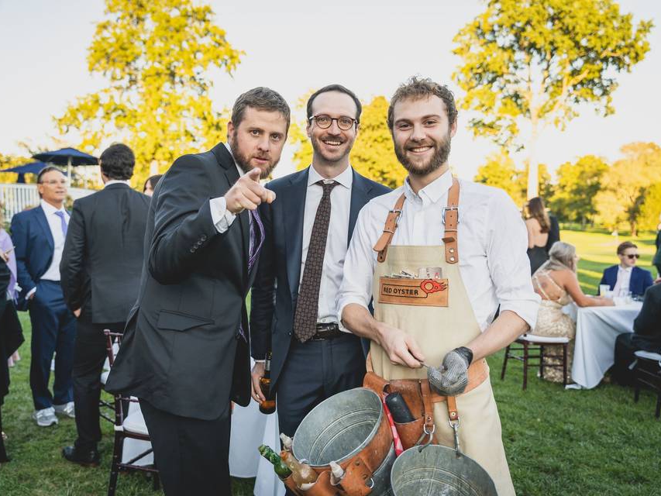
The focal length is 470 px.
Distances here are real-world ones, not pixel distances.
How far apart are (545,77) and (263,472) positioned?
2225cm

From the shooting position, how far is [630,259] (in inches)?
280

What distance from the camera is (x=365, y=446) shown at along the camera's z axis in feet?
4.33

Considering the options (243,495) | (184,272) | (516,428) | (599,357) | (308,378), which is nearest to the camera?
(184,272)

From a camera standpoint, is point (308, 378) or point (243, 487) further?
point (243, 487)

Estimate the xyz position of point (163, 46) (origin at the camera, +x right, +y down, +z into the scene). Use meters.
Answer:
(-7.06, -8.55, 19.73)

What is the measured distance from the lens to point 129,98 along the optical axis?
66.6 feet

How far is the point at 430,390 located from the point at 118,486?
9.29 feet

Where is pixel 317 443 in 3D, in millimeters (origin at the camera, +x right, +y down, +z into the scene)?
(-45, 664, 1599)

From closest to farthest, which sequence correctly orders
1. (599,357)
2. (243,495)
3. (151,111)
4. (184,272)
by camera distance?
(184,272)
(243,495)
(599,357)
(151,111)

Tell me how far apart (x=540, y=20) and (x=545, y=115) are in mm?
3912

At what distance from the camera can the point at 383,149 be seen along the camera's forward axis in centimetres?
3417

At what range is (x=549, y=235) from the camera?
7.63 m

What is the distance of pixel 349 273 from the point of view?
2012 mm

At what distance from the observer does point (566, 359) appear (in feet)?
20.1

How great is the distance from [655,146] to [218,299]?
69.7m

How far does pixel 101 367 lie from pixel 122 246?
99cm

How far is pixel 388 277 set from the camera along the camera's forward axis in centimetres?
184

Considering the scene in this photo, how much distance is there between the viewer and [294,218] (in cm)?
236

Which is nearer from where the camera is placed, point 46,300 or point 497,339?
point 497,339

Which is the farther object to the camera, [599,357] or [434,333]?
[599,357]

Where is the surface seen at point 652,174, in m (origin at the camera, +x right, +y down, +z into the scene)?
(32.23, -7.33, 48.23)

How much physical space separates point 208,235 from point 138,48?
21.6m
